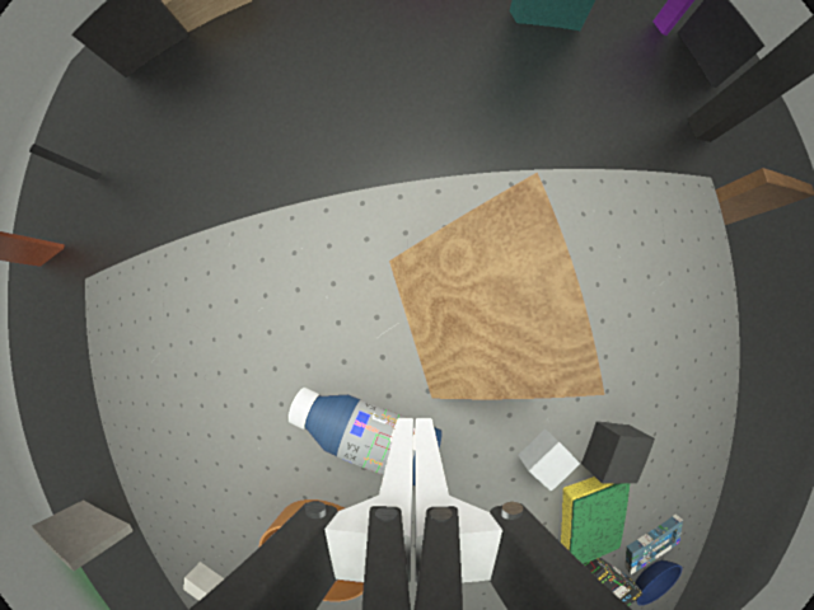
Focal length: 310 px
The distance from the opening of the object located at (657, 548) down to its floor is 0.8 centimetres.
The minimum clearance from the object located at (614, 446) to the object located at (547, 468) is 2.3 centimetres.
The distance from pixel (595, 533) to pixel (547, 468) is 10.9 centimetres.
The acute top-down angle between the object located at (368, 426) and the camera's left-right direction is 21 degrees.
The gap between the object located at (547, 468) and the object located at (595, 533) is 3.2 centimetres.
